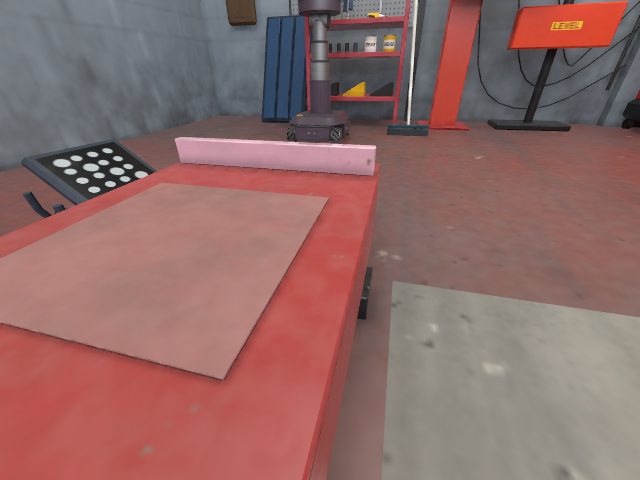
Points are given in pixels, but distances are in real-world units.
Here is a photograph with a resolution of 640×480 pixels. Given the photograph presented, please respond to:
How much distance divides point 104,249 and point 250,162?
465mm

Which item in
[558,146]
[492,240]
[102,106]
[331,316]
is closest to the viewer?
[331,316]

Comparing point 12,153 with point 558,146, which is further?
point 558,146

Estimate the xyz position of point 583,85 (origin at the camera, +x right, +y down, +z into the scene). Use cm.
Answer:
(247.6, -145.2, 263.2)

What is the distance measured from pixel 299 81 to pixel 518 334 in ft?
9.912

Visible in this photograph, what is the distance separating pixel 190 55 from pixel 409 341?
12.002ft

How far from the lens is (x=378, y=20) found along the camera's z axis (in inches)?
88.62

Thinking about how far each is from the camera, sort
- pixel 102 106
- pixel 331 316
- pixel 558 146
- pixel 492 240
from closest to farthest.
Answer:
pixel 331 316
pixel 492 240
pixel 558 146
pixel 102 106

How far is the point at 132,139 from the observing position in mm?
2429

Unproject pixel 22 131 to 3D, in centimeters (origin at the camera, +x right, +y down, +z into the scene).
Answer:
(-185.7, -67.7, 174.9)

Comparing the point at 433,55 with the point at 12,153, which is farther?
the point at 433,55

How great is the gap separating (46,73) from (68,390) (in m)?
2.532

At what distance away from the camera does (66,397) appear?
25.0 centimetres

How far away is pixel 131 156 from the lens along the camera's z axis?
40.75 inches

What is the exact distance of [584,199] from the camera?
1.218 meters

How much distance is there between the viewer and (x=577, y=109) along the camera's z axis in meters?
2.731

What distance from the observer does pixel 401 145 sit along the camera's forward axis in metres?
2.115

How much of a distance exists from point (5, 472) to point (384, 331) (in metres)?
0.558

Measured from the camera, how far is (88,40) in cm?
204.8

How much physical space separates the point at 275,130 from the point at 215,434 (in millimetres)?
2788

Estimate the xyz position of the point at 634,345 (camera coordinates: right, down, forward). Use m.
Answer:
(0.651, 0.218, 0.580)

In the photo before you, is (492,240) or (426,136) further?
(426,136)

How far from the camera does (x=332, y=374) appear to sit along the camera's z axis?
0.273 m
